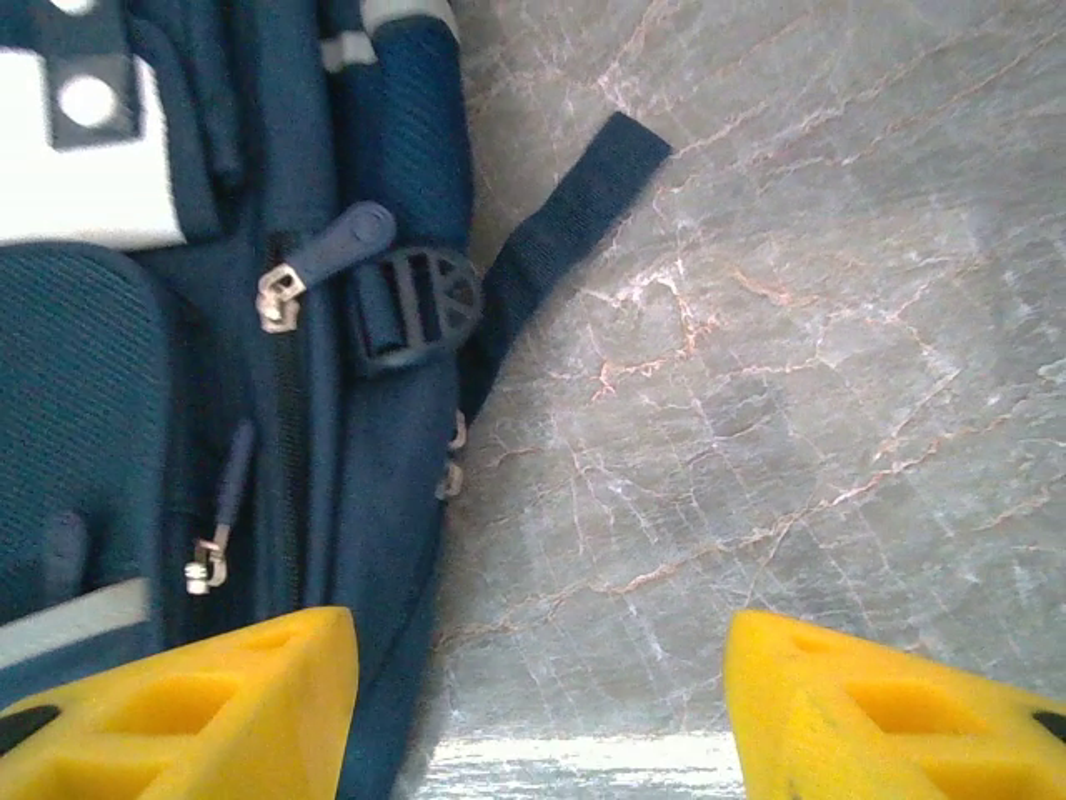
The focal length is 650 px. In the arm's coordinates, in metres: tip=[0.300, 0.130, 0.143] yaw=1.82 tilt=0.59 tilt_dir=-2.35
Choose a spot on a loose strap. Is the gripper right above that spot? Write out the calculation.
Loose strap: pixel (567, 219)
Where the gripper would land: (667, 516)
Gap right in the image ≈ -0.032 m
Gap up in the image ≈ 0.100 m
Image right, in the arm's axes = (cos(yaw), sin(yaw)) = (cos(1.82), sin(1.82)) = (-0.247, 0.969)
Image up, in the arm's axes = (-sin(yaw), cos(yaw)) = (-0.969, -0.247)
Move = gap right × image right + gap up × image up = -0.032 × (-0.247, 0.969) + 0.100 × (-0.969, -0.247) = (-0.089, -0.056) m
New position = tip + move = (0.300, 0.130) + (-0.089, -0.056) = (0.211, 0.074) m
Length of the move = √((-0.089)² + (-0.056)²) = 0.105 m
Lined up (within 0.02 m)? 0.105 ≥ 0.02, so no
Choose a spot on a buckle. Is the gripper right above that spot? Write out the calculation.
Buckle: pixel (413, 305)
Where the gripper would land: (667, 516)
Gap right in the image ≈ -0.061 m
Gap up in the image ≈ 0.063 m
Image right, in the arm's axes = (cos(yaw), sin(yaw)) = (cos(1.82), sin(1.82)) = (-0.247, 0.969)
Image up, in the arm's axes = (-sin(yaw), cos(yaw)) = (-0.969, -0.247)
Move = gap right × image right + gap up × image up = -0.061 × (-0.247, 0.969) + 0.063 × (-0.969, -0.247) = (-0.046, -0.075) m
New position = tip + move = (0.300, 0.130) + (-0.046, -0.075) = (0.254, 0.055) m
Length of the move = √((-0.046)² + (-0.075)²) = 0.088 m
Lined up (within 0.02 m)? 0.088 ≥ 0.02, so no
